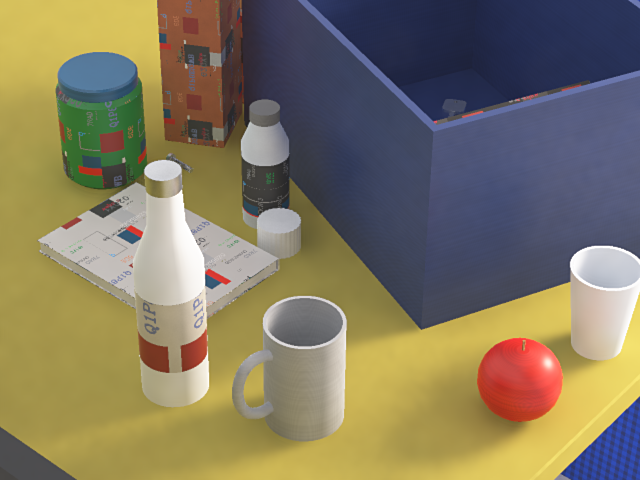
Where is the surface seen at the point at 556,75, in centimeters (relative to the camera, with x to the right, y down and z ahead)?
(25.5, -17.7, 169.1)

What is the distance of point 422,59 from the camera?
5.950 ft

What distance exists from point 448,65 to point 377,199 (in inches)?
15.89

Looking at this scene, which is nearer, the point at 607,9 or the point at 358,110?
the point at 358,110

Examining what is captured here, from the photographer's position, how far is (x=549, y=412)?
4.530 ft

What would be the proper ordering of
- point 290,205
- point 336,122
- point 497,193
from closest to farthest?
1. point 497,193
2. point 336,122
3. point 290,205

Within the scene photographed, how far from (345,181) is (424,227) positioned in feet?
0.518

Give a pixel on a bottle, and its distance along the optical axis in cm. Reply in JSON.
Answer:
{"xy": [170, 295], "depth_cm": 130.7}

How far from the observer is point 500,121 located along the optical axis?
1369mm

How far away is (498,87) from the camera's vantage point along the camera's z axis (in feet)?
5.942

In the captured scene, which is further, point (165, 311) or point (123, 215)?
point (123, 215)

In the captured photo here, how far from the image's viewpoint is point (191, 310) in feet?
4.349

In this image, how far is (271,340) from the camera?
4.259 feet

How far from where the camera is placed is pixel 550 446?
4.417ft

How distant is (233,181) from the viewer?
65.58 inches

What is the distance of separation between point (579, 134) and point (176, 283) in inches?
15.66

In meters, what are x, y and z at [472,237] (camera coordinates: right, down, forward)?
(0.139, -0.002, 1.434)

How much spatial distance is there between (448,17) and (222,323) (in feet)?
1.711
